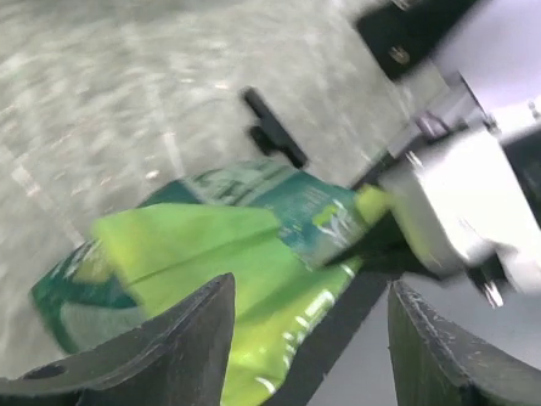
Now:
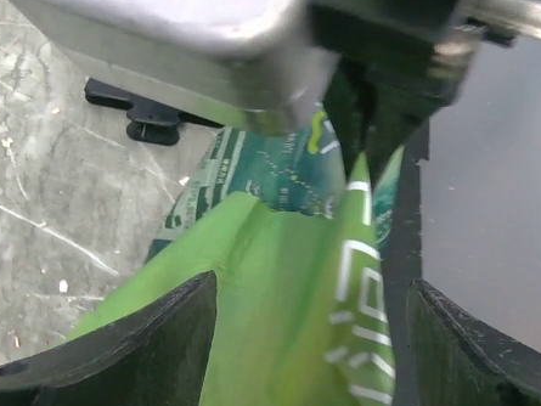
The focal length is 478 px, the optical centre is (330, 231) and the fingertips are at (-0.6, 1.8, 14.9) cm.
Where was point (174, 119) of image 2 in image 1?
[280, 143]
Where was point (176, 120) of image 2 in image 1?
[281, 145]
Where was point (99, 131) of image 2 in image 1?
[235, 115]
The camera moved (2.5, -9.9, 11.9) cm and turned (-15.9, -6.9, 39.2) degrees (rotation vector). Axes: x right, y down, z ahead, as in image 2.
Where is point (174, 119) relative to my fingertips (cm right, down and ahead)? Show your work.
Same point in image 1: (280, 143)
Lens distortion: small
Without the rotation = (280, 143) rotated by (15.9, 6.9, -39.2) degrees = (239, 45)
Disparity in y = 45 - 119 = -74 px
Pixels from centre = 45 - 231 = -186 px
Depth = (focal length · move down - pixels from centre · move ahead) / disparity = (478 · (-9.9) - (-186) · 11.9) / (-74) = (-4732.2 - (-2213.4)) / (-74) = -2518.8 / (-74) = 34.0 cm
Right of the camera = (x - centre x) · depth / focal length = (174 - 330) · 34.0 / 478 = -11.1 cm
Down from the camera = (y - centre y) · depth / focal length = (119 - 231) · 34.0 / 478 = -8.0 cm
Offset = (right, down, depth) - fingertips = (-11.1, -8.0, 34.0) - (-0.6, 1.8, 14.9) = (-10.5, -9.8, 19.1) cm
Would the fingertips close on that exact spot? no
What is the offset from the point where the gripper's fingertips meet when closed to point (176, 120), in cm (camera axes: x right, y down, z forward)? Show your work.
Same point in image 1: (281, 145)
Lens distortion: small
Without the rotation = (281, 145) rotated by (15.9, 6.9, -39.2) degrees = (241, 46)
Disparity in y = 46 - 120 = -74 px
Pixels from centre = 46 - 231 = -185 px
Depth = (focal length · move down - pixels from centre · move ahead) / disparity = (478 · (-9.9) - (-185) · 11.9) / (-74) = (-4732.2 - (-2201.5)) / (-74) = -2530.7 / (-74) = 34.2 cm
Right of the camera = (x - centre x) · depth / focal length = (176 - 330) · 34.2 / 478 = -11.0 cm
Down from the camera = (y - centre y) · depth / focal length = (120 - 231) · 34.2 / 478 = -7.9 cm
Offset = (right, down, depth) - fingertips = (-11.0, -7.9, 34.2) - (-0.6, 1.8, 14.9) = (-10.4, -9.7, 19.3) cm
Would the fingertips close on that exact spot? no
